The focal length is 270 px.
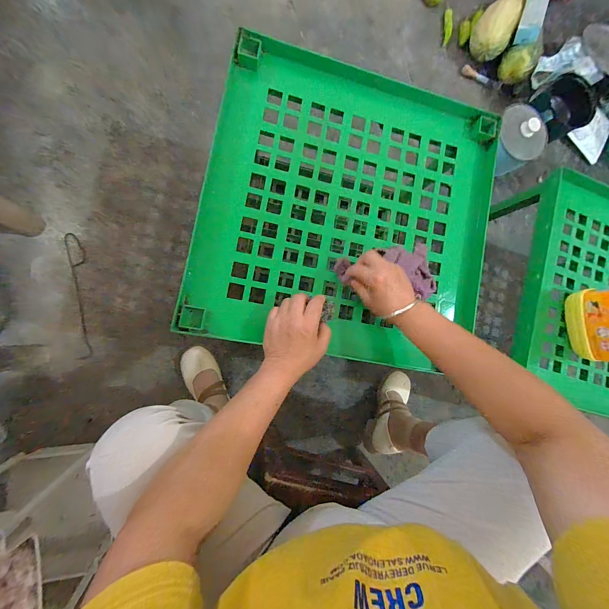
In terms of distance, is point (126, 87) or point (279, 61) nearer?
point (279, 61)

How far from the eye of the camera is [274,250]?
0.47 metres

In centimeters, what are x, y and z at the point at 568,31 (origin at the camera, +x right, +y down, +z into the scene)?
(102.9, -106.4, 107.0)

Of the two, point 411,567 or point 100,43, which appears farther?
point 100,43

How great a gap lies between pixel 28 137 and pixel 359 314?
0.98 metres

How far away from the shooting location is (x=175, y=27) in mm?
813

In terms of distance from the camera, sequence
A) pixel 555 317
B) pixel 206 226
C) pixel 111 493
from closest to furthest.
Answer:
pixel 111 493 < pixel 206 226 < pixel 555 317

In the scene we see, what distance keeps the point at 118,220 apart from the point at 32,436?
59.6 cm

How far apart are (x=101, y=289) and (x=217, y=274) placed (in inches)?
20.20

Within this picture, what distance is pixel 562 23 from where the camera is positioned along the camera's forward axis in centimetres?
106.1

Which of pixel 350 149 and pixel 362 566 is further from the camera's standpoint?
pixel 350 149

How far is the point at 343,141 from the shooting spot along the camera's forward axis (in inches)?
19.63

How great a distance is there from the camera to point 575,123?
0.91m

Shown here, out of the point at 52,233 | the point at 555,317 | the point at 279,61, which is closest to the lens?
the point at 279,61

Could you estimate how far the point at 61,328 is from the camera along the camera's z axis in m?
0.72

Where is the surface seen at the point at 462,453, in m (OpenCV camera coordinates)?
(0.263, 0.248, 0.457)

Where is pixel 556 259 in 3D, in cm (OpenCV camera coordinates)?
(54.9, -9.8, 59.9)

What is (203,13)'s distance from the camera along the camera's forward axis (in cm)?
83.5

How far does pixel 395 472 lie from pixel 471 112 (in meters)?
0.92

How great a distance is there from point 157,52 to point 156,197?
42.1 cm

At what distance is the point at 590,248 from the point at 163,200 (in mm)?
1087

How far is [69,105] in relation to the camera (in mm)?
748

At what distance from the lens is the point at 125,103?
0.77 metres
